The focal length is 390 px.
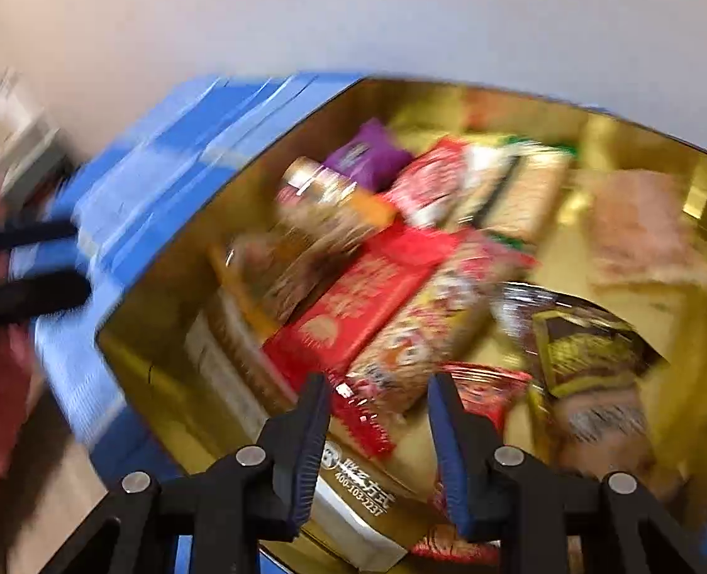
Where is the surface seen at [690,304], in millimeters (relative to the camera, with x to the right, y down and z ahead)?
(187, 11, 154)

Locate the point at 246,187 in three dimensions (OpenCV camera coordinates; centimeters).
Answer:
(-7.0, -6.4, 23.8)

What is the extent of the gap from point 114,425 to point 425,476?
0.632 feet

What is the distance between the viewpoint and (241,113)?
424mm

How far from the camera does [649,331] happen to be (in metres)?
0.16

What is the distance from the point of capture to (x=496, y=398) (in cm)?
14.4

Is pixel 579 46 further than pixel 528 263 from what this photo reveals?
Yes

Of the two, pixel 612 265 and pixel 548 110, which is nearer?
pixel 612 265

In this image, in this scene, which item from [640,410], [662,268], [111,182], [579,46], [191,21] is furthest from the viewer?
[191,21]

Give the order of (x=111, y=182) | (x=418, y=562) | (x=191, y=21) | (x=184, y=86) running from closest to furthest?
(x=418, y=562) → (x=111, y=182) → (x=191, y=21) → (x=184, y=86)

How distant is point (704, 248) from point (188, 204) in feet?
1.33

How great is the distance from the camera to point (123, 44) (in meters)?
0.65

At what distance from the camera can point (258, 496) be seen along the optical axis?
0.07 meters

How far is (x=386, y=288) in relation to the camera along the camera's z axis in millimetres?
197

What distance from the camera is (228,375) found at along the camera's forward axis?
7.67 inches

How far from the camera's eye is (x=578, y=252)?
0.20 m

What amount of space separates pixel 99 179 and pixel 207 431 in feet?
1.49

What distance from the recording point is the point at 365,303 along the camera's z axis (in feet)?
0.64

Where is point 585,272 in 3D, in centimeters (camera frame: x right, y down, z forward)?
(12.9, -0.8, 18.8)

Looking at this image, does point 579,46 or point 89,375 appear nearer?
point 89,375

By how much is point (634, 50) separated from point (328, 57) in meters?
0.37

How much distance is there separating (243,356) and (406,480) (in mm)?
103

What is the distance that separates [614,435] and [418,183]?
18.4 cm
